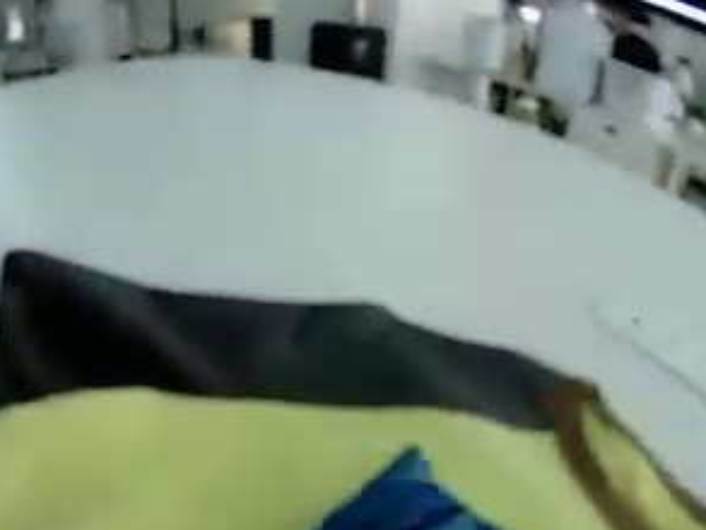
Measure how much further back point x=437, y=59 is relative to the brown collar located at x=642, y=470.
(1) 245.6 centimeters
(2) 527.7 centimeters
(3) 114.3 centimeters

1

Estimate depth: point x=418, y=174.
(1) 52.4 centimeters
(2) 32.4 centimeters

1

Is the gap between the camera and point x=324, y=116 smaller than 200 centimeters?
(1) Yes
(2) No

1

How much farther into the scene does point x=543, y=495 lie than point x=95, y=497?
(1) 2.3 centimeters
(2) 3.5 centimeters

2

